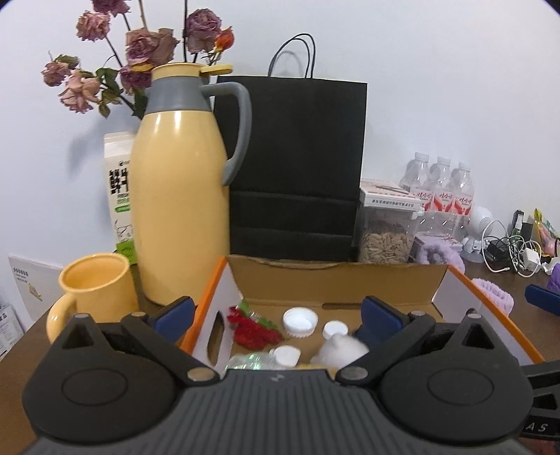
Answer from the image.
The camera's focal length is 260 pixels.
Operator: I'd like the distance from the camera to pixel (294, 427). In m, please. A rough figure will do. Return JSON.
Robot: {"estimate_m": 0.04}
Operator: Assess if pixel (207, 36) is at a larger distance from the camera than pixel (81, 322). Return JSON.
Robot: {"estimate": true}
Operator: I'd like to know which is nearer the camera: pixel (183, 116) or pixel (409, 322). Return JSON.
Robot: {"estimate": "pixel (409, 322)"}
